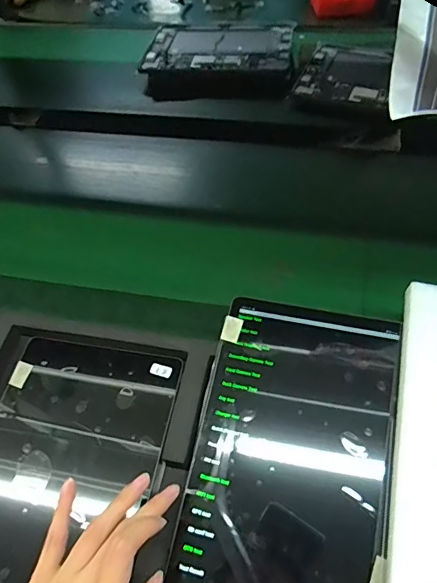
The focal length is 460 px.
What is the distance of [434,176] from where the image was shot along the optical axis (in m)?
0.648

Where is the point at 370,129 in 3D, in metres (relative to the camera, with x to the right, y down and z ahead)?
(0.222, -0.236, 0.668)

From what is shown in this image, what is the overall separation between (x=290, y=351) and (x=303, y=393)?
1.58 inches

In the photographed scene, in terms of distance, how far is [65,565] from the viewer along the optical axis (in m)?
0.298

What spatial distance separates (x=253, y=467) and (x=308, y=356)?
10.8 cm

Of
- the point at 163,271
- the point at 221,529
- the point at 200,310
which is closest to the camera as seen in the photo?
the point at 221,529

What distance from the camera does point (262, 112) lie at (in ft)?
2.389

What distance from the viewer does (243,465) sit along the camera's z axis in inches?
15.08

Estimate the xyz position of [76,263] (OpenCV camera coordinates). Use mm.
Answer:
(-183, -36, 591)

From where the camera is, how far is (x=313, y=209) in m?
0.670

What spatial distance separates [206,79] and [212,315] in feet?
1.494

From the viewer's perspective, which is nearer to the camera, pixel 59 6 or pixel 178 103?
pixel 178 103

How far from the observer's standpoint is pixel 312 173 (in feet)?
2.204

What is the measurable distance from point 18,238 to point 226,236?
0.272 metres

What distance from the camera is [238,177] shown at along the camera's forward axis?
0.680 m

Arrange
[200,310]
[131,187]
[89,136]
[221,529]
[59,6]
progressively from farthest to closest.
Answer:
[59,6] → [89,136] → [131,187] → [200,310] → [221,529]

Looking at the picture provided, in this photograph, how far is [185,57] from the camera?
30.92 inches

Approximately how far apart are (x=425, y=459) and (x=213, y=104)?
0.623 meters

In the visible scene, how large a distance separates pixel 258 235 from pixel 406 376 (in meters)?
0.274

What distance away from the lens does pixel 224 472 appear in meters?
0.382

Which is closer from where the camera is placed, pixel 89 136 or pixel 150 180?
pixel 150 180

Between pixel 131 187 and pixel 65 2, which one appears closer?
pixel 131 187

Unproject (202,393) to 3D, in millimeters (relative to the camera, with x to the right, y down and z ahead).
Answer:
(-14, 92, 416)
